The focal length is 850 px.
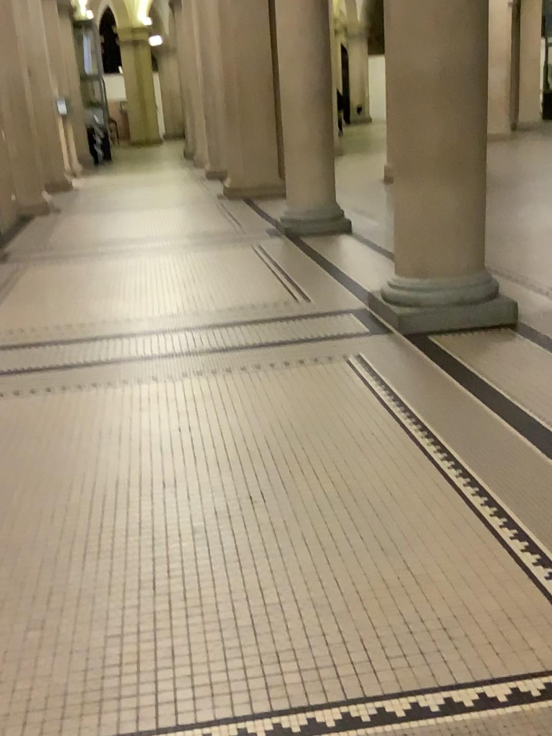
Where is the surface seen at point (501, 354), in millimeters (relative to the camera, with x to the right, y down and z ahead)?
(1166, -68, 4459)

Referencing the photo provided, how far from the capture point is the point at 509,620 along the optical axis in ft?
7.31

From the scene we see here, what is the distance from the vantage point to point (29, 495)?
10.4 ft

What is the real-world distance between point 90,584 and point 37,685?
1.56 ft

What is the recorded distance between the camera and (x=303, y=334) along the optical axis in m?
4.98

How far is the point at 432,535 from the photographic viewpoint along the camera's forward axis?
2689mm

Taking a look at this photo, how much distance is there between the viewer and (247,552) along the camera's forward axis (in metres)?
2.67

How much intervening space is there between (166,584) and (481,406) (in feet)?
5.83

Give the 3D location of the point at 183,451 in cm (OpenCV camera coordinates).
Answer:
(-38, 34, 349)

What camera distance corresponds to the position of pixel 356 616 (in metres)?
2.30

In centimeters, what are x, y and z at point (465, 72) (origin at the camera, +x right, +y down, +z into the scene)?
(104, -162, 477)

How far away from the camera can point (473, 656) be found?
6.87 ft

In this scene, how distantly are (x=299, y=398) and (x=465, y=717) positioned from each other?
223 cm

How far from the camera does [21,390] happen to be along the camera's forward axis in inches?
176

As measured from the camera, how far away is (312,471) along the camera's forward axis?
3.22 metres
